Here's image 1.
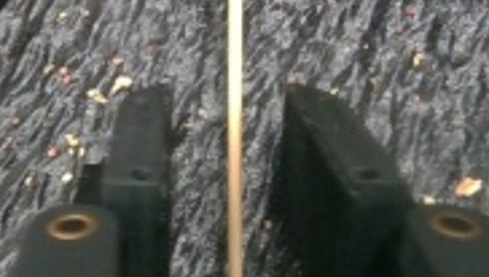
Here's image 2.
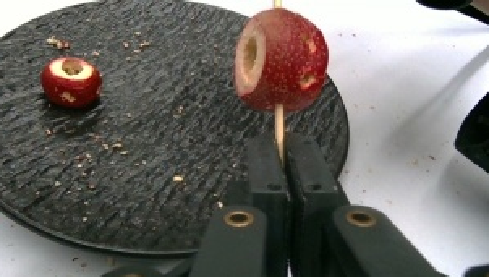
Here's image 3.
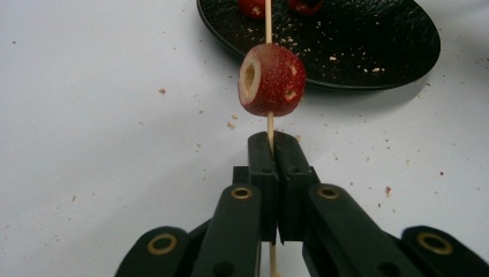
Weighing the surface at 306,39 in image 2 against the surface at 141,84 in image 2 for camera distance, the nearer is the surface at 306,39 in image 2.
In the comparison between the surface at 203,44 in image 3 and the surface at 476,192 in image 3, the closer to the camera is the surface at 476,192 in image 3.
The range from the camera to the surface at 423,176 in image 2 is 22 centimeters.
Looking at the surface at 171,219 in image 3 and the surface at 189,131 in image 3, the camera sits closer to the surface at 171,219 in image 3.
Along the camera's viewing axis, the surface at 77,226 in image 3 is 12 centimeters out.
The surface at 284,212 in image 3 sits 8 centimeters from the camera.
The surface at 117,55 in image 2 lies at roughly 23 centimeters from the camera.
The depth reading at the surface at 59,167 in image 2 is 16 centimeters.
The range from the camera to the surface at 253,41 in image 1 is 12 centimeters.
